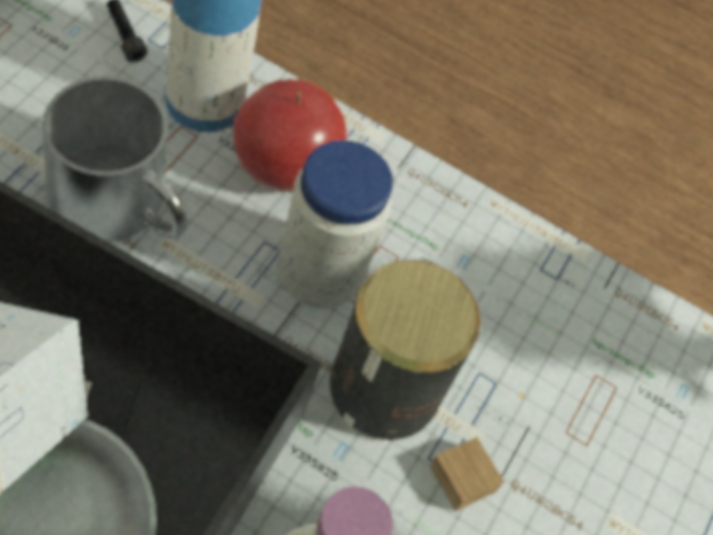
> Is the can at (403, 349) or the surface at (101, 93) the nearer one?
The can at (403, 349)
> What distance is the block at (467, 473) from the camera at (cm)?
About 74.5 cm
> Could you estimate how far the surface at (149, 499) is from the camera (cm)?
About 66.1 cm
> What depth does the camera see the surface at (15, 445) at (cm)?
About 60.5 cm
